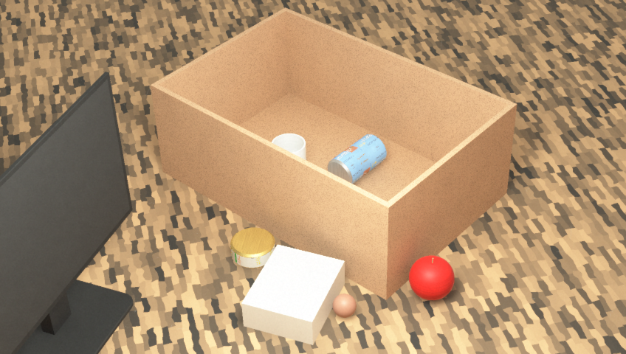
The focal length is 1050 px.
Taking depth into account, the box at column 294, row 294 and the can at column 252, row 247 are 0.18 m apart.
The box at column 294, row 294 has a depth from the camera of 1.85 m.
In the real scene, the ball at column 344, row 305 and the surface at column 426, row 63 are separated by 0.88 m, point to point.
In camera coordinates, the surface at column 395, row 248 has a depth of 1.86 m.
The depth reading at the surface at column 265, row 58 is 2.33 m.
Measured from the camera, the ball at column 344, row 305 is 1.86 m away.
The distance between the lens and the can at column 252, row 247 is 1.99 m.
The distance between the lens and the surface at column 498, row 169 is 2.07 m.
